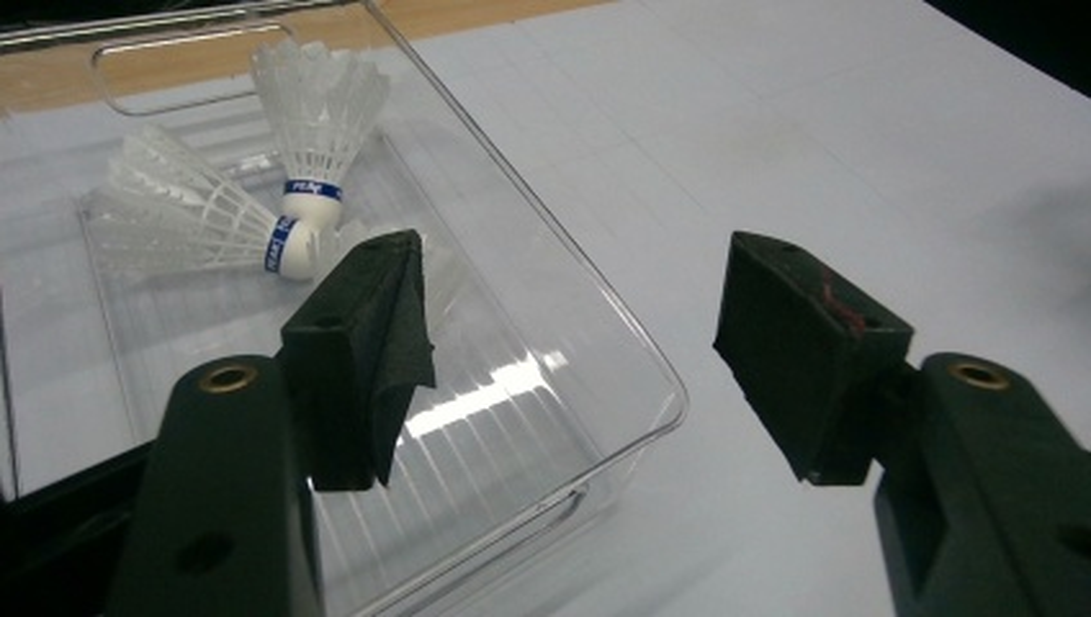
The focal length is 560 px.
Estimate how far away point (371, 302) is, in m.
0.084
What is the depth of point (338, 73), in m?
0.245
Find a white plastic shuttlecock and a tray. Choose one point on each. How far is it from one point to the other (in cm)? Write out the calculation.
White plastic shuttlecock: at (322, 88), depth ~ 24.4 cm
Tray: at (559, 394), depth ~ 23.7 cm
Gap across the image ~ 16.9 cm
Depth gap = 24.4 - 23.7 = 0.7 cm
Distance = sqrt(gap across the image**2 + depth gap**2) = sqrt(16.9**2 + 0.7**2) = 16.9 cm
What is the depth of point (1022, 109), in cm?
43.6
